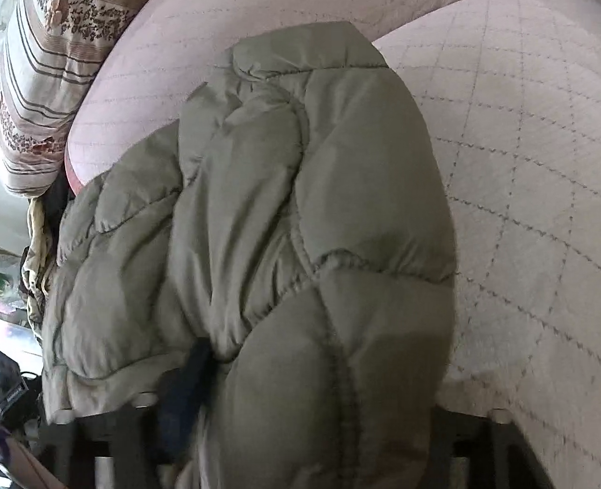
In camera coordinates, the spot at pixel <54, 202> has a depth of 0.548 m.
From the viewpoint of this photo, the spot at pixel <514, 194> is 0.101 m away.
The depth of the spot at pixel <483, 362> is 0.086 m.
Between the spot at pixel <391, 218> and the spot at pixel <77, 172>, the one closer to the camera is the spot at pixel <391, 218>.
